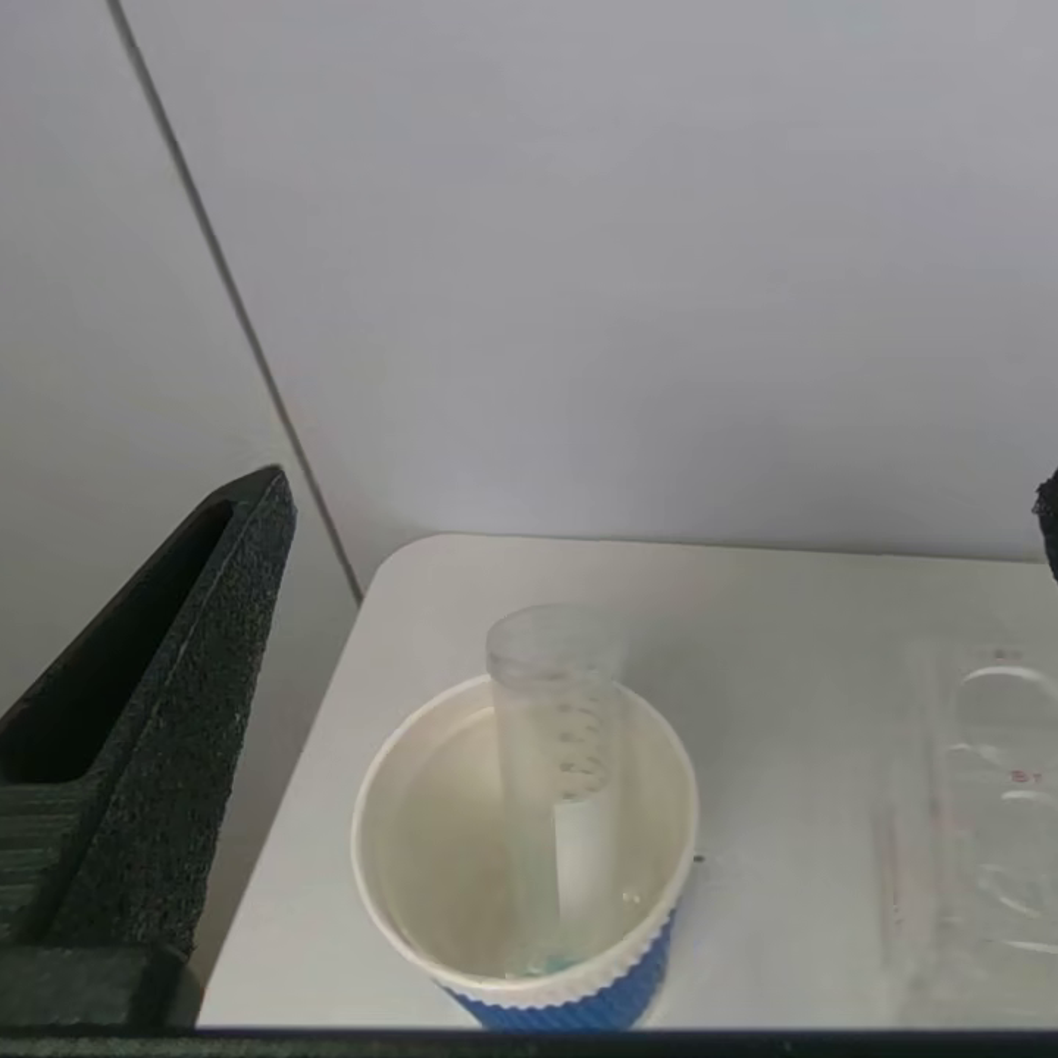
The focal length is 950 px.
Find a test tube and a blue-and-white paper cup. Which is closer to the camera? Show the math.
Test tube: at (557, 644), depth ≈ 38.0 cm
Blue-and-white paper cup: at (426, 820), depth ≈ 23.8 cm
Compare the depths: 23.8 < 38.0
Answer: blue-and-white paper cup
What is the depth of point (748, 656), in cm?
36.3
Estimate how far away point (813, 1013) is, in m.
0.276
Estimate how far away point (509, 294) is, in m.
0.318
